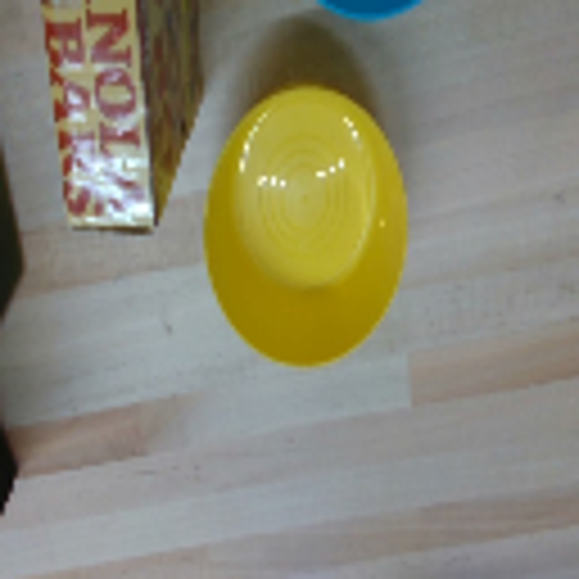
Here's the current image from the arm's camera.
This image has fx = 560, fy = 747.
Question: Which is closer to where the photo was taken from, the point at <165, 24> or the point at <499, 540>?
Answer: Pretty sure it's the point at <165, 24>.

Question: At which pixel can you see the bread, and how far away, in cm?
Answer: I'd need a view that shows the bread, and this one doesn't.

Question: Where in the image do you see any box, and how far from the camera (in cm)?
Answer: <124, 115>, 19.8 cm

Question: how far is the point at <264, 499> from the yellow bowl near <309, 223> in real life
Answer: They're about 17.9 cm apart.

